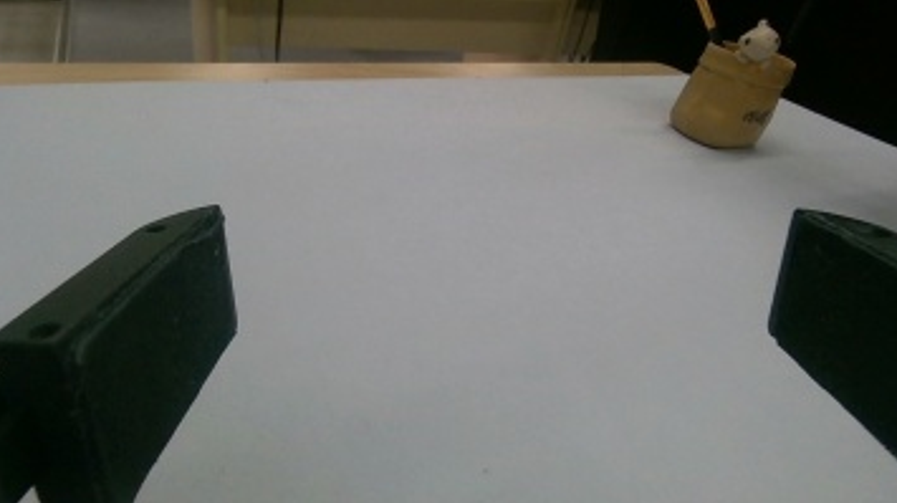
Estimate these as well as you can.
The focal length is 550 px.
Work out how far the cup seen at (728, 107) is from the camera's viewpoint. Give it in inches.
The depth is 17.8 inches.
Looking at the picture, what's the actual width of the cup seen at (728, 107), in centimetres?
Best guess: 7.3 centimetres.
